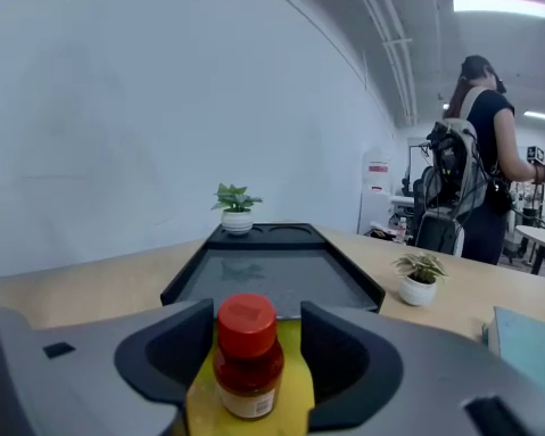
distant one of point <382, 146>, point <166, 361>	point <382, 146>
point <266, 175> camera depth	73.7 centimeters
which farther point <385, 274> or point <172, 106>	point <172, 106>
